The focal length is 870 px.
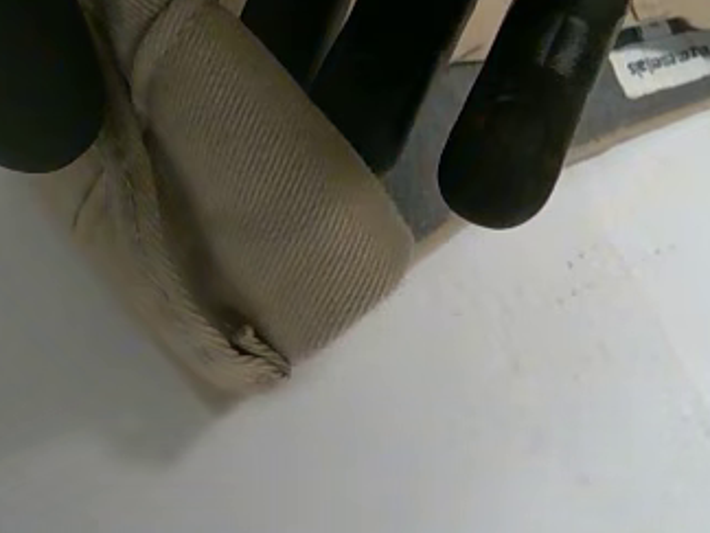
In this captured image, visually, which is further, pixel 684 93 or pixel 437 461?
pixel 684 93

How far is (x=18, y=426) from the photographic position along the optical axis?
5.57 inches

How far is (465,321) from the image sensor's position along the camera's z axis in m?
0.203

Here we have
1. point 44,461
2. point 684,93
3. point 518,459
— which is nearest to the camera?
point 44,461

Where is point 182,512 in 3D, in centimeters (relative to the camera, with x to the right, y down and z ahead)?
(-3.0, 4.3, 15.2)

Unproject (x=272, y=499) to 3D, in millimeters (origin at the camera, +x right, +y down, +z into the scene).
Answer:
(-15, 43, 162)

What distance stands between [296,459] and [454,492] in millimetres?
37

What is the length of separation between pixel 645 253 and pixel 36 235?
16.6 cm

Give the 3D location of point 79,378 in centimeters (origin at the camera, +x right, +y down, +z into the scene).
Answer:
(-4.9, 2.0, 15.0)

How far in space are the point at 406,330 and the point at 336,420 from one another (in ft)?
0.092

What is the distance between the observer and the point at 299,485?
0.166m

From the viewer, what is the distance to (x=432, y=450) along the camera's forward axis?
0.186 m

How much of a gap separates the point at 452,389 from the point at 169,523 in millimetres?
71

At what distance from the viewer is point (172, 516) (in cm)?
15.1

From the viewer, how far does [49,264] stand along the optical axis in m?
0.153

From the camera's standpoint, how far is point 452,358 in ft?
0.646

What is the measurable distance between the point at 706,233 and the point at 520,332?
90 millimetres

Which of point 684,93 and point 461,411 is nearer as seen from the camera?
point 461,411

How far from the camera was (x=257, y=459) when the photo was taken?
16.3 cm

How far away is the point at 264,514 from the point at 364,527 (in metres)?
0.022

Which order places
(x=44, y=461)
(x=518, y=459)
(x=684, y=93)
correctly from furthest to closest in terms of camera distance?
(x=684, y=93) > (x=518, y=459) > (x=44, y=461)

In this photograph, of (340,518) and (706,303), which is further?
(706,303)

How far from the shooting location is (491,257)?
0.215 m
